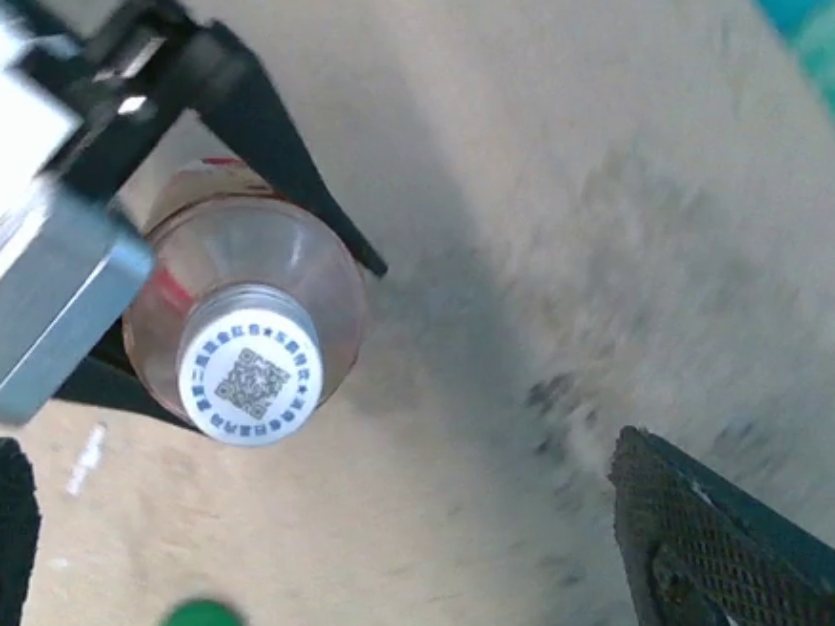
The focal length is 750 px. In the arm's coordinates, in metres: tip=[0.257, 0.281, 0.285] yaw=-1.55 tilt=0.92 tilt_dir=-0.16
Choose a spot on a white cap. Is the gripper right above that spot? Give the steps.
White cap: at (254, 376)
Spot straight below the gripper: (182, 527)
Offset right in the picture ≈ -0.002 m
Offset up in the picture ≈ 0.023 m
Picture right, in the arm's axes = (cos(yaw), sin(yaw)) = (cos(-1.55), sin(-1.55)) = (0.021, -1.000)
Picture up, in the arm's axes = (-sin(yaw), cos(yaw)) = (1.000, 0.021)
Move = offset right * picture right + offset up * picture up = -0.002 * (0.021, -1.000) + 0.023 * (1.000, 0.021) = (0.023, 0.002) m
Target = tip + move = (0.257, 0.281) + (0.023, 0.002) = (0.280, 0.283) m
Length of the move = sqrt(0.023^2 + 0.002^2) = 0.023 m
Lined up (within 0.02 m)? 0.023 >= 0.02, so no
